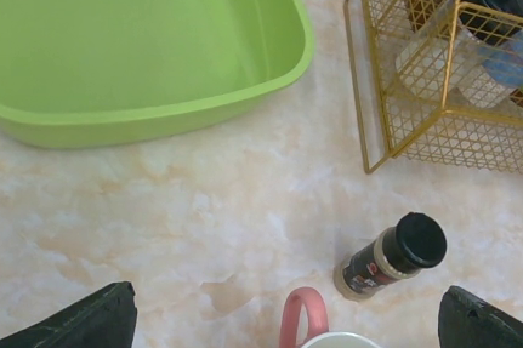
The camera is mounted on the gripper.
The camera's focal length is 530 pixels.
(1) Would shifting the gripper slightly leftward, as seen by the camera, bring it nearer to the black-lidded jar?
Solution: no
(2) Which way does the black-lidded jar travel if it's shoved inward, toward the photo's middle, left or right?
Solution: left
